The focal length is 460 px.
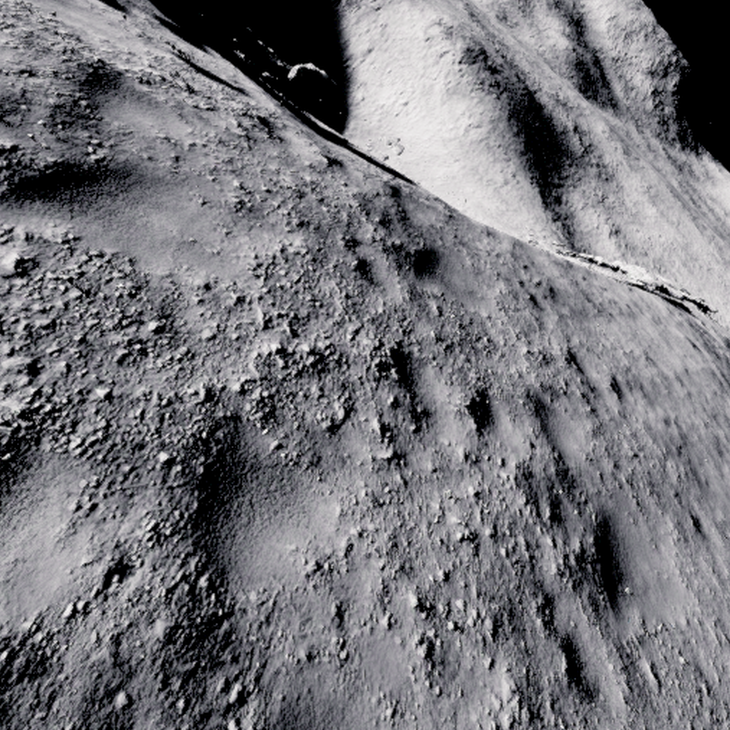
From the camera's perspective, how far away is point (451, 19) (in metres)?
76.3

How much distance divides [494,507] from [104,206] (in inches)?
158

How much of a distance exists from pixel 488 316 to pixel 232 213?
3.75 metres

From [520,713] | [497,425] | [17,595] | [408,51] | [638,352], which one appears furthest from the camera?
[408,51]

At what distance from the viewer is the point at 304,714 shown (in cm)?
234

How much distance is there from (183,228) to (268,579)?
2.84 meters

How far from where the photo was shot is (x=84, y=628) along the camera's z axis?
206 cm

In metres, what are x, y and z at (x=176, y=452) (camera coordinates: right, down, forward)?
(-1.09, 0.51, 2.74)

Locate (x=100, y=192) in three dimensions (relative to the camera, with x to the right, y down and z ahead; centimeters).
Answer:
(-202, -133, 359)

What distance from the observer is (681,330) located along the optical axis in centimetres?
1540

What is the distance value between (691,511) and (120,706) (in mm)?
7318

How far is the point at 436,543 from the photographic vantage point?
3.46m

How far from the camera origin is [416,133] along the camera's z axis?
6425 centimetres

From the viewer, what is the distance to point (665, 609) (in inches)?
185

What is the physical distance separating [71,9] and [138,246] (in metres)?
4.70

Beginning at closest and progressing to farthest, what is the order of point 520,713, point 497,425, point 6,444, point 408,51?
point 6,444 < point 520,713 < point 497,425 < point 408,51

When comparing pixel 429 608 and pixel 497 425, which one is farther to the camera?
pixel 497 425

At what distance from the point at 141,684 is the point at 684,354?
576 inches

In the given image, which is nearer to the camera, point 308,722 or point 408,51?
point 308,722

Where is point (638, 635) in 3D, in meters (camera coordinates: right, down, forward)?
(2.53, 2.49, 4.20)

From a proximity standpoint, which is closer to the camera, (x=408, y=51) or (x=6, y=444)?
(x=6, y=444)

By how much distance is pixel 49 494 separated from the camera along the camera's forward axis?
227cm

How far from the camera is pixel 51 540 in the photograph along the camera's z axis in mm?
2171
